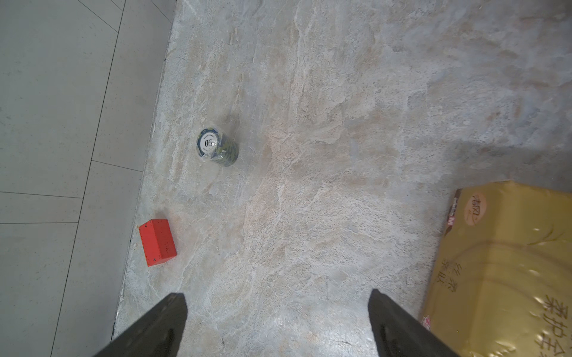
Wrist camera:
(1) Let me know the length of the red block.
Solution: 5.9 cm
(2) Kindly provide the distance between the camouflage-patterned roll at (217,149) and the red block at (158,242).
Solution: 15.4 cm
